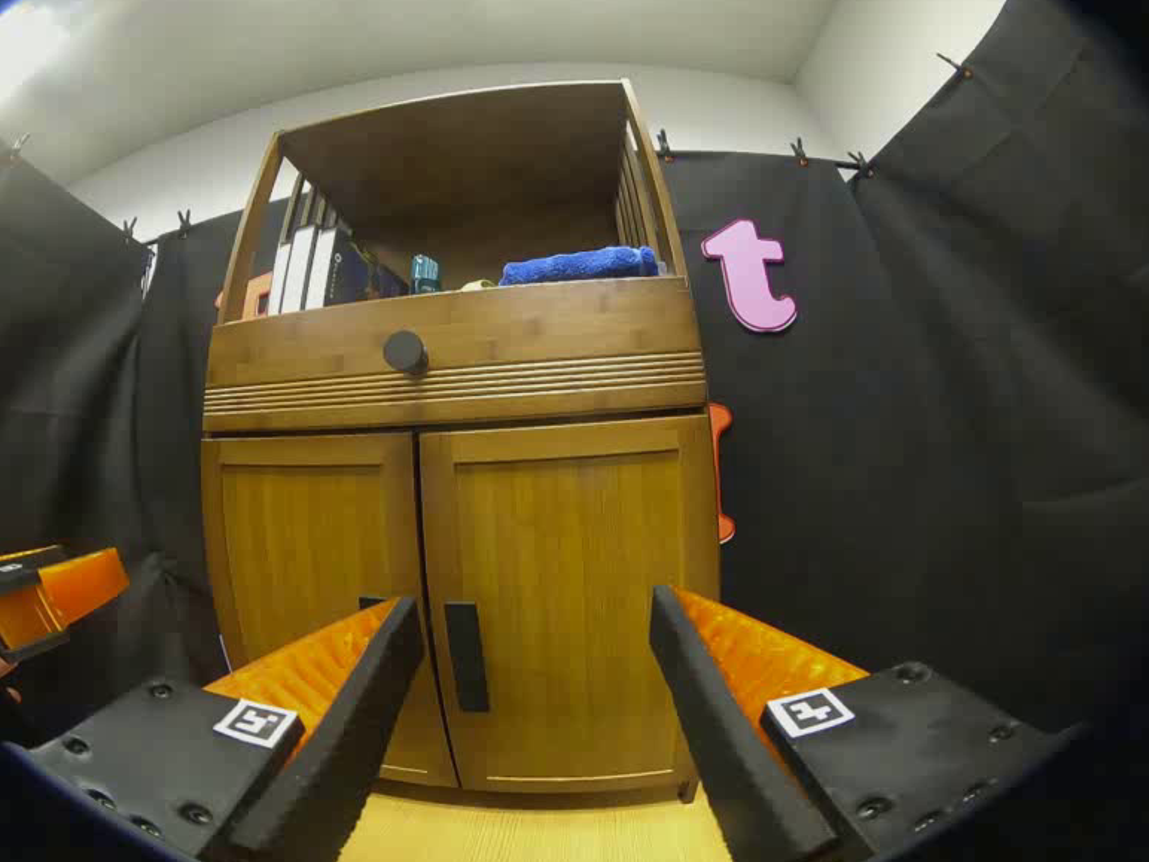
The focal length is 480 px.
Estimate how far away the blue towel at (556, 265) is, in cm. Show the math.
Physical size ≈ 17.1 cm
Opposite edges: (504, 269), (654, 259)
Size in pixels = √((654 − 504)² + (269 − 259)²) = 150 px
Distance from the camera = focal length × physical size / size in pixels = 480 × 17.1 / 150 = 54.7 cm
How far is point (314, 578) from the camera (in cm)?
42.7
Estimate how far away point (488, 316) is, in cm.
47.1
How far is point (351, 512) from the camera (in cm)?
43.9
